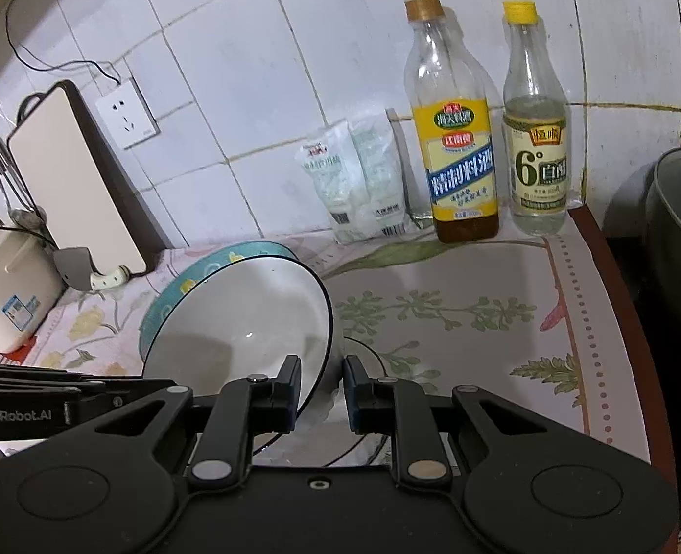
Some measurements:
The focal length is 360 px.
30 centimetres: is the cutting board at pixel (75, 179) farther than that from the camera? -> yes
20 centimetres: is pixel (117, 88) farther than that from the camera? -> yes
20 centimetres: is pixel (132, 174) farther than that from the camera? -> yes
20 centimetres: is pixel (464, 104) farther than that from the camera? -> yes
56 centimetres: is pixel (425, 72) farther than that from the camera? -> no
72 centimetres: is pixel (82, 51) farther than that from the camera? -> no
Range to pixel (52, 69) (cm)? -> 36.9
